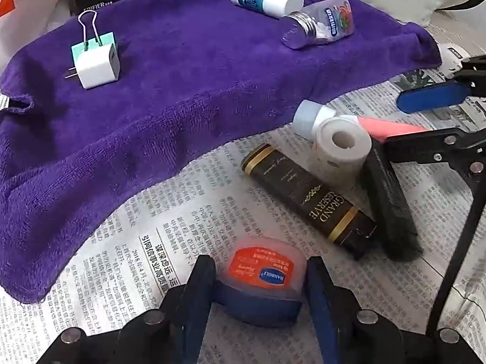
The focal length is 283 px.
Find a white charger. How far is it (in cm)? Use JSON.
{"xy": [98, 69], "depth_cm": 16.7}
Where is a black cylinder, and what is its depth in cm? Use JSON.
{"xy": [395, 213], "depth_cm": 13.0}
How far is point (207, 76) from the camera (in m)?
0.190
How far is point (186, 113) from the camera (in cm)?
12.9
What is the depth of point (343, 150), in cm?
12.8
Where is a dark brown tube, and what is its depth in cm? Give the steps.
Position in the image: (310, 200)
Edge pixels: (251, 152), (372, 247)
Size in pixels = √((372 − 251)² + (247 − 152)²) = 154 px
Physical size ≈ 7.9 cm
Distance = focal length × physical size / size in pixels = 283 × 7.9 / 154 = 14.5 cm
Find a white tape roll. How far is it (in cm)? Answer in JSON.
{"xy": [342, 145], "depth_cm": 13.7}
